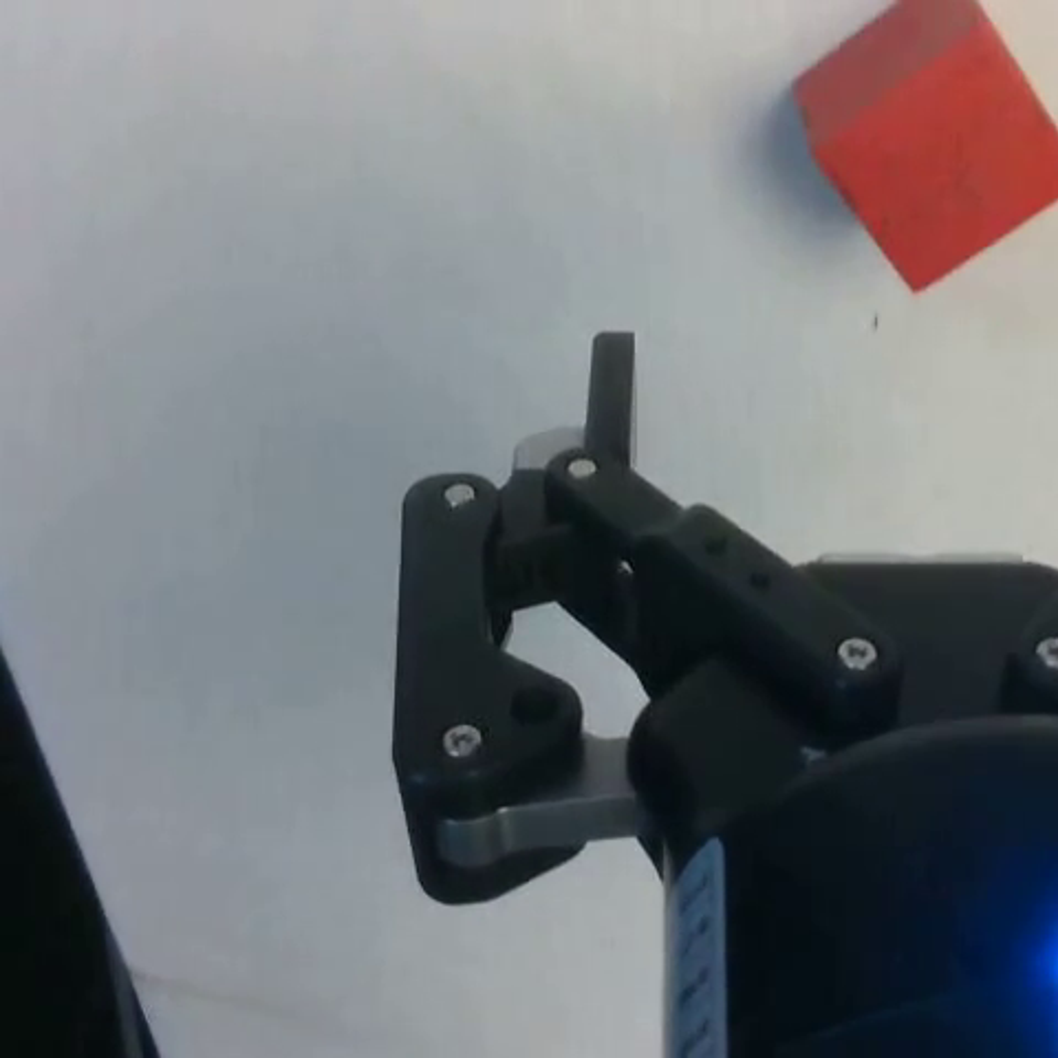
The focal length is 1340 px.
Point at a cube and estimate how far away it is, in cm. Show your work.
Location: (937, 135)
Opposite edges: (841, 192), (1022, 70)
Span in pixels = sqrt((1022 - 841)^2 + (192 - 70)^2) = 218 px
Physical span ≈ 4.9 cm
Distance = focal length * physical span / span in pixels = 1340 * 4.9 / 218 = 30.1 cm
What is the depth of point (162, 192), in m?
0.377
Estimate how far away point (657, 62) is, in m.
0.358
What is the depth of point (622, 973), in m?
0.604
